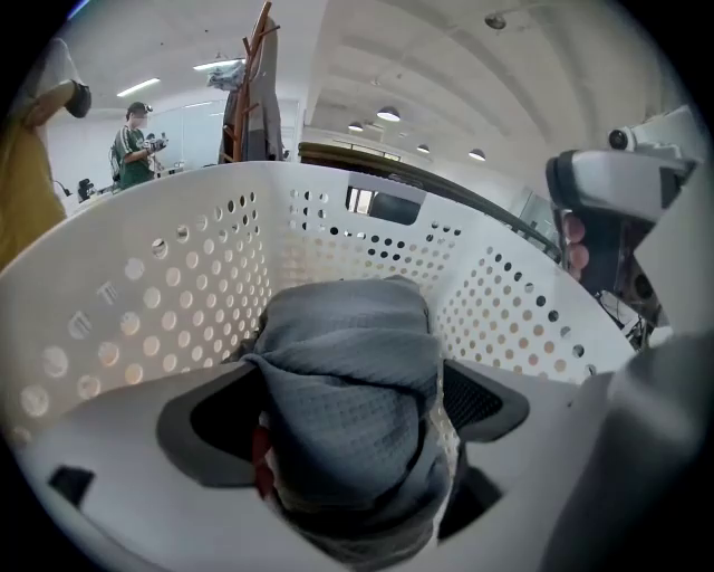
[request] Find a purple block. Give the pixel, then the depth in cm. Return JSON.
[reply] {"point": null, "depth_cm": null}
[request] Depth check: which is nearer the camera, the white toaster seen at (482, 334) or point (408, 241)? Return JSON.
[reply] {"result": null}
[request] closer to camera: point (240, 246) or point (266, 291)? Return JSON.
[reply] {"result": "point (240, 246)"}
[request] Locate any grey clothes and estimate the distance from the camera (cm). Return JSON.
[reply] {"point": [351, 379], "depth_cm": 9.9}
